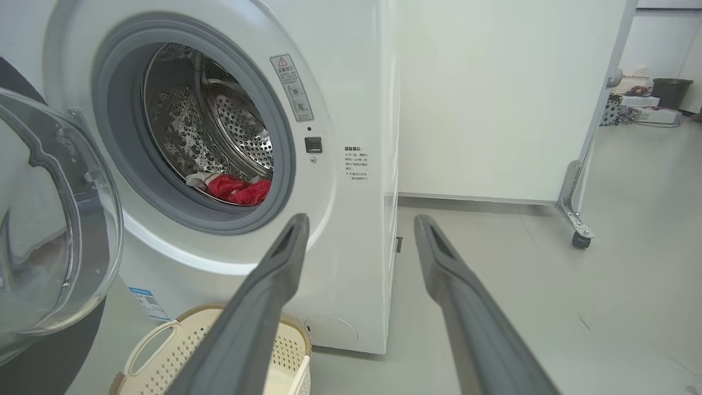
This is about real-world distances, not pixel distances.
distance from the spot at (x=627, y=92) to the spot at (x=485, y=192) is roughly 238.8 cm
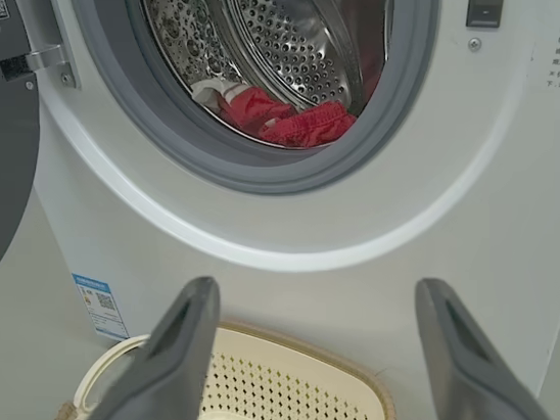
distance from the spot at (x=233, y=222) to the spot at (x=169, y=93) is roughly 14.5 cm
